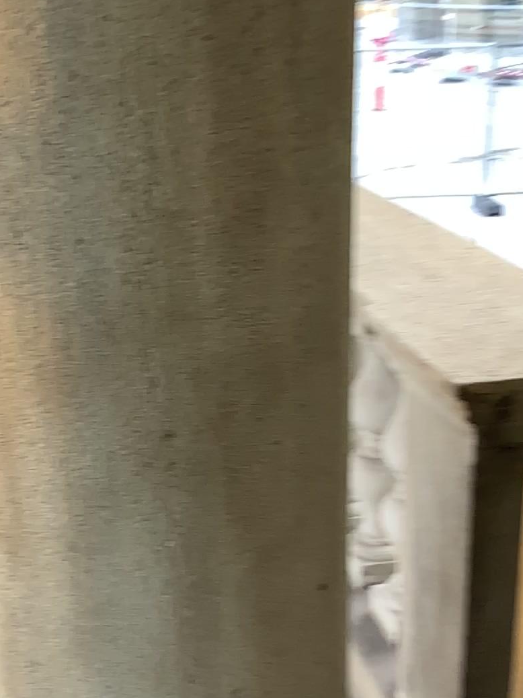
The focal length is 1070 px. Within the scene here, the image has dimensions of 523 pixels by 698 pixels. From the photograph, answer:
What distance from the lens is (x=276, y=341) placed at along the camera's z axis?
0.96 metres

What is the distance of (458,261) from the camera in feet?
6.69

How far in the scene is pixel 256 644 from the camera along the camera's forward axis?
105 cm

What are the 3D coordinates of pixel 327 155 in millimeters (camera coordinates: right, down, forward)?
(58, -173, 973)

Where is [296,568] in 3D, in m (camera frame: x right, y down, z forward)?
(0.04, 0.22, 1.06)

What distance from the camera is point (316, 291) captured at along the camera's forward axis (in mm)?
999

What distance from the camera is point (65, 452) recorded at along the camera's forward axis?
955 mm

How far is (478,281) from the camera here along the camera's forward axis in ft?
6.31

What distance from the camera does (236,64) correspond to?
0.86 metres

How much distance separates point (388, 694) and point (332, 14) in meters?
1.56

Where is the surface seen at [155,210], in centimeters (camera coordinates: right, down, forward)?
(-9, -11, 88)

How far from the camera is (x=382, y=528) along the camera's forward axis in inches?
90.9

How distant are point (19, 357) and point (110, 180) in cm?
18

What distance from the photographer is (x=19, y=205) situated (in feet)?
2.92
